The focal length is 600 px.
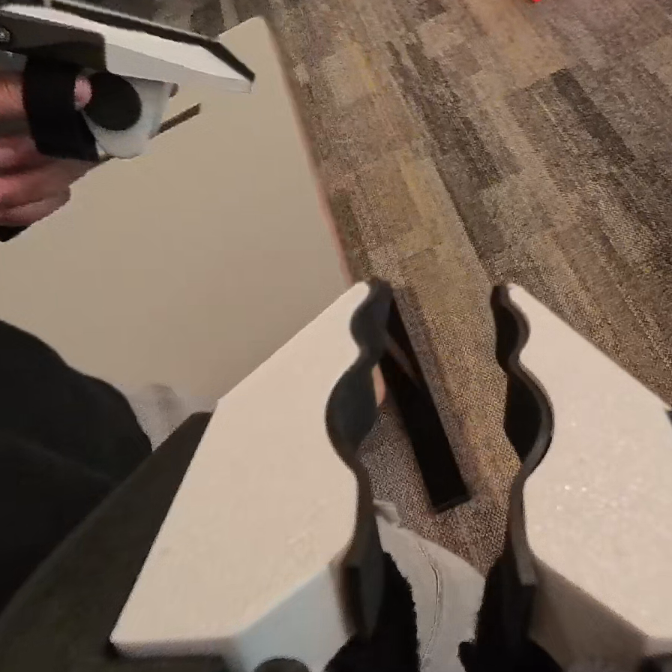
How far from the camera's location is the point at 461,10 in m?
1.930

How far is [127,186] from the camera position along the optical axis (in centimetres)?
94.4

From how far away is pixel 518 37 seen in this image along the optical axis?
1748 millimetres

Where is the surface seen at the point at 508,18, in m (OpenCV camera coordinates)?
(0.545, -0.971, 1.813)

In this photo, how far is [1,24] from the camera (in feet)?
0.921

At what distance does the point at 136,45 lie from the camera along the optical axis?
300 millimetres

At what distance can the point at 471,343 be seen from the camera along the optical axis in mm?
1318

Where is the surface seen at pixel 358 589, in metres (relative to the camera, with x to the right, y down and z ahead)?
(0.003, 0.030, 0.072)

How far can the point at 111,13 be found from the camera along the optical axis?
33.6cm

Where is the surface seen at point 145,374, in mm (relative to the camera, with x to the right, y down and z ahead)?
(-202, 45, 730)

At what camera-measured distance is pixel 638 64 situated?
4.905 feet

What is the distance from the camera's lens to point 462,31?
1878 millimetres
